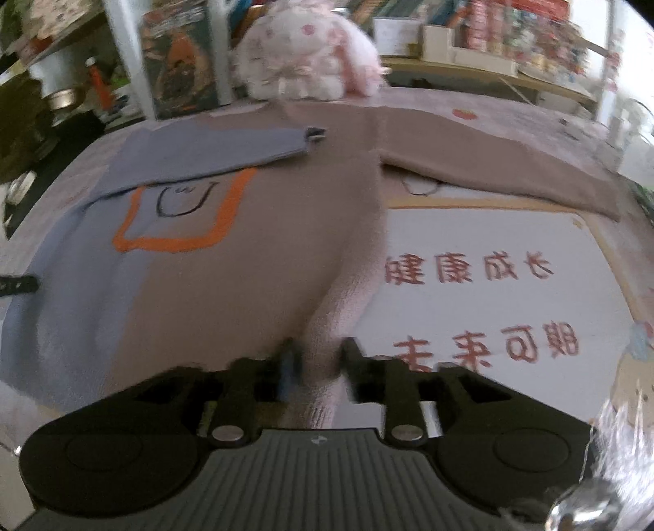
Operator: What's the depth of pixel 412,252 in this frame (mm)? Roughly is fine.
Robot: ~209 mm
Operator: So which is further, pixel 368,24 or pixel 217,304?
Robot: Pixel 368,24
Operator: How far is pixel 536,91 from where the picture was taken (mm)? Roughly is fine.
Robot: ~561 mm
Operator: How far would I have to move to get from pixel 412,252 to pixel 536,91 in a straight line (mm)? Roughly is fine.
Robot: ~802 mm
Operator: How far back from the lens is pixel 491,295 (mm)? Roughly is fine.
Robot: ~179 mm
